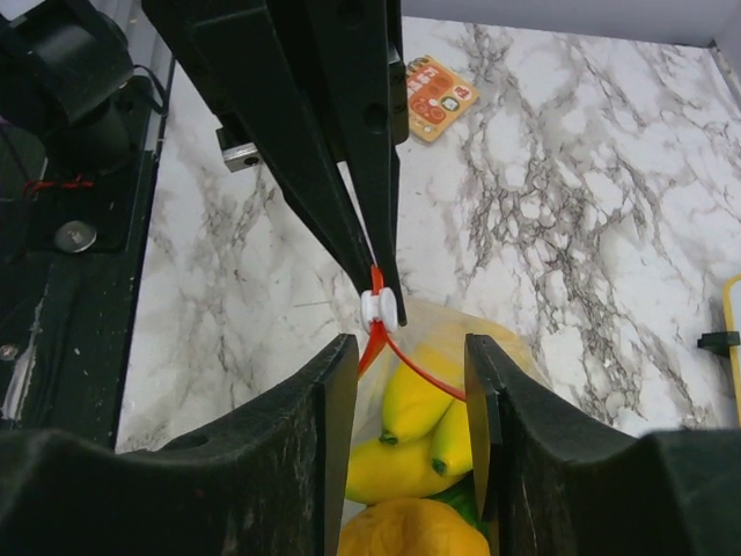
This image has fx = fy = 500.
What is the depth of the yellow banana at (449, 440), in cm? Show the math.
Actual size ≈ 2.9 cm
Opposite edges: (447, 410), (452, 475)
Apparent size = √((452 − 447)² + (475 − 410)²) = 65 px
Depth = focal length × actual size ÷ apparent size = 500 × 2.9 ÷ 65 = 22.3 cm
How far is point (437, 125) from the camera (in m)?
0.54
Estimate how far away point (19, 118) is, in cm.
35.4
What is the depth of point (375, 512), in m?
0.22
